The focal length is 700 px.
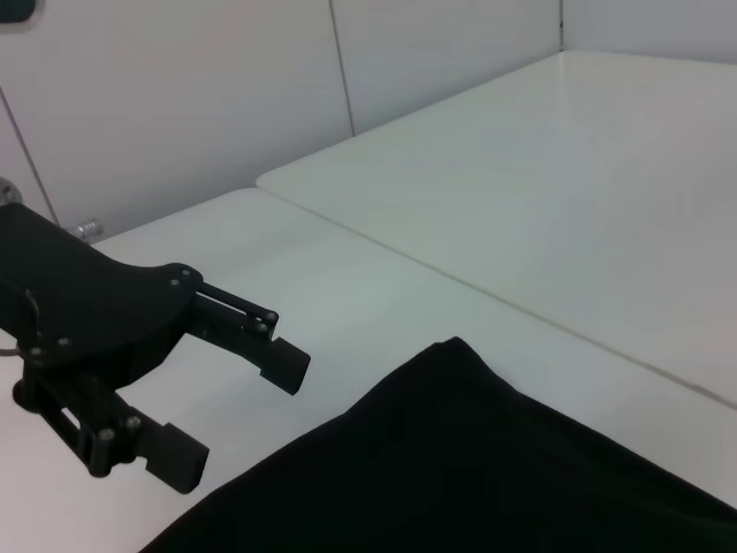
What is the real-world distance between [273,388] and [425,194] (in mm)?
325

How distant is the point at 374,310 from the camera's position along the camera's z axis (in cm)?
55.7

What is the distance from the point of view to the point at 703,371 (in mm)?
433

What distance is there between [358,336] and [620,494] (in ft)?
0.743

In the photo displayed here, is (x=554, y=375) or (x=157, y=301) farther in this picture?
(x=554, y=375)

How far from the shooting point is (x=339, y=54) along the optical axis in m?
0.913

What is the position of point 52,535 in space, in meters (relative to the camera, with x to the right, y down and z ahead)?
(-0.185, 0.147, 0.403)

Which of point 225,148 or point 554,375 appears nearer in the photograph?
point 554,375

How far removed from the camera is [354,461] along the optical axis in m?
0.411

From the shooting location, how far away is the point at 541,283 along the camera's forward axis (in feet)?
1.803

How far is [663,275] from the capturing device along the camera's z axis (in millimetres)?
532

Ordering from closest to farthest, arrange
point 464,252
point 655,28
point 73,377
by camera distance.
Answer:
point 73,377 → point 464,252 → point 655,28

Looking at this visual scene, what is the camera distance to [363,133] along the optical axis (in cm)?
94.6

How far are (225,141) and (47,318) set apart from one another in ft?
2.000

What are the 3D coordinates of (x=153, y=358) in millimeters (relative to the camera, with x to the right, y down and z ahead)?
(-102, 37, 324)

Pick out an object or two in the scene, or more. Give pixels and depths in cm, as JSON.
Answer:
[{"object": "cloth", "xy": [484, 472], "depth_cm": 38.8}]

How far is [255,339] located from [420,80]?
71.9 centimetres

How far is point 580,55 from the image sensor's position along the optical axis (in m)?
1.079
